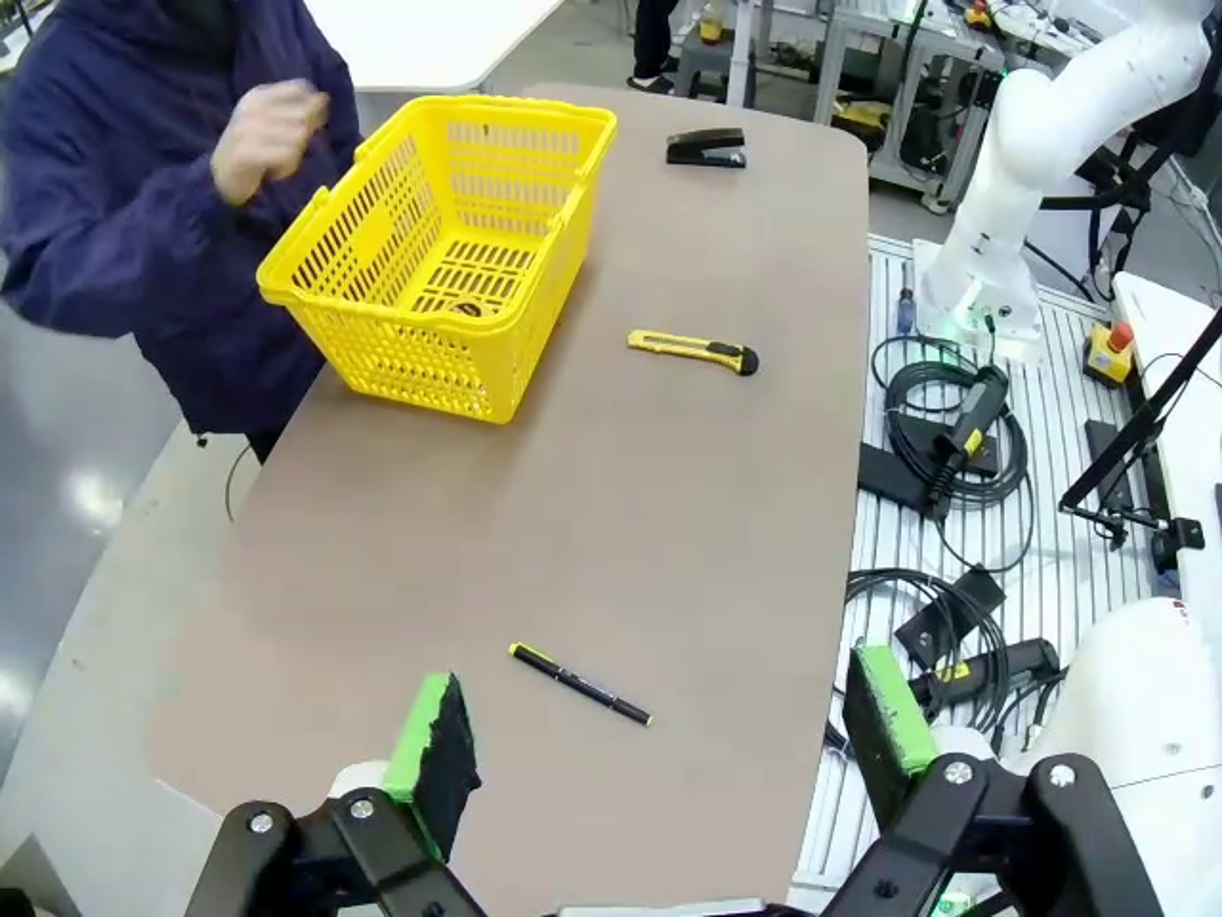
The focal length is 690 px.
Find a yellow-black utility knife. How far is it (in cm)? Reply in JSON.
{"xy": [736, 358], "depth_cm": 73.9}
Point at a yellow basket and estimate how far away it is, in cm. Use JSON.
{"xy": [426, 272], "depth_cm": 81.2}
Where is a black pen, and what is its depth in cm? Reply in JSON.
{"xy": [520, 650], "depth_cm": 56.7}
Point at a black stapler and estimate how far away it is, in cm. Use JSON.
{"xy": [697, 148], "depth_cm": 93.4}
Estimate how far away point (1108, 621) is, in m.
0.35
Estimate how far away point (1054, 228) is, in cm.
190.0
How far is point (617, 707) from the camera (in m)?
0.55
